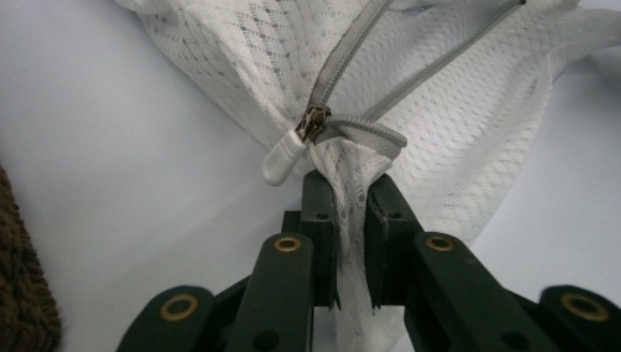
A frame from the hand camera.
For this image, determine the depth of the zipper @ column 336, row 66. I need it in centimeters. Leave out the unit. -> 10
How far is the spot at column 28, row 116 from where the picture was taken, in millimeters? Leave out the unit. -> 133
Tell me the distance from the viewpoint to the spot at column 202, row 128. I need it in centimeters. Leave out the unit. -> 14
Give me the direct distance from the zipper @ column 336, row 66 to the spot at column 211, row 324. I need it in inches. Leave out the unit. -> 3
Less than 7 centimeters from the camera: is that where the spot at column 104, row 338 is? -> nope
